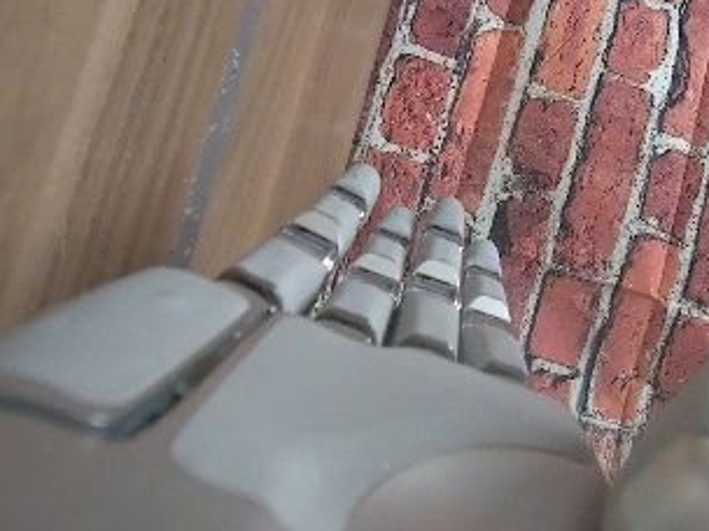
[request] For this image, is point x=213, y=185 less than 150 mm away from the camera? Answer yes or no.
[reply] no
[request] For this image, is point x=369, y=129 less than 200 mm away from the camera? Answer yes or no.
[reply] no
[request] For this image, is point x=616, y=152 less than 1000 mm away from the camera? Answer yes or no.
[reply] yes
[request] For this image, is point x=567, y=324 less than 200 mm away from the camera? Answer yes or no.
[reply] no
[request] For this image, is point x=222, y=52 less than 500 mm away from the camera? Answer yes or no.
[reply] yes
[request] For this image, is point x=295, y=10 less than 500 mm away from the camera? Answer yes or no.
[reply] yes
